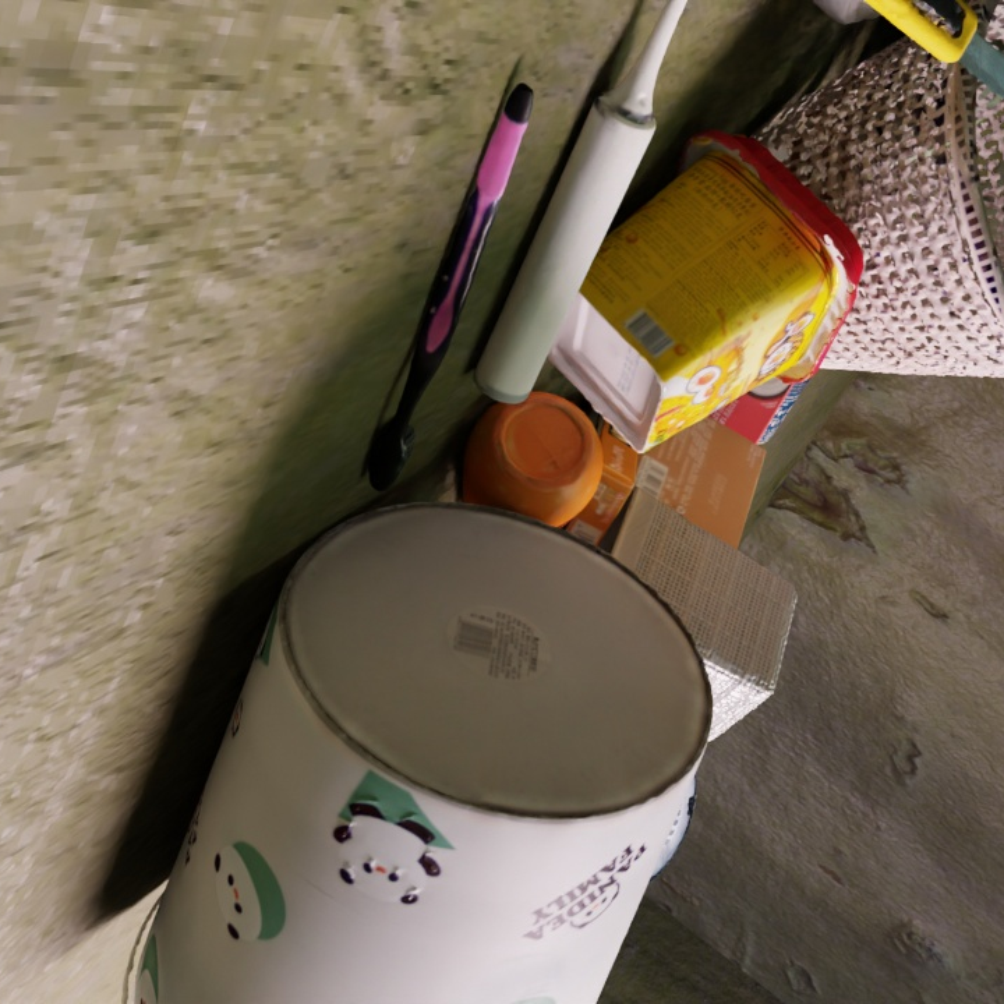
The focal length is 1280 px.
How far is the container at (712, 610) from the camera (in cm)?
71.4
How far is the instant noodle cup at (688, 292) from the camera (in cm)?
62.9
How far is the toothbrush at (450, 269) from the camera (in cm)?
47.7
